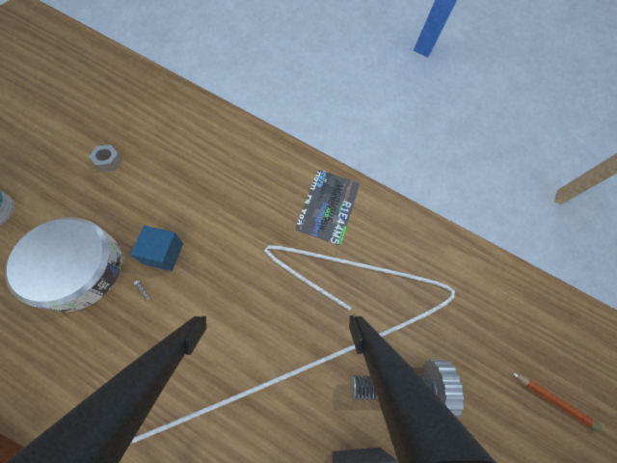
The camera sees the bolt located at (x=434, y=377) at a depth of 276 millimetres.
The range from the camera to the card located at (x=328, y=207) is 365 millimetres.
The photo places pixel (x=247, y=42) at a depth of 1632 millimetres.
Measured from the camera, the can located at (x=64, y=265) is 279 millimetres away.
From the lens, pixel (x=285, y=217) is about 356 millimetres away.
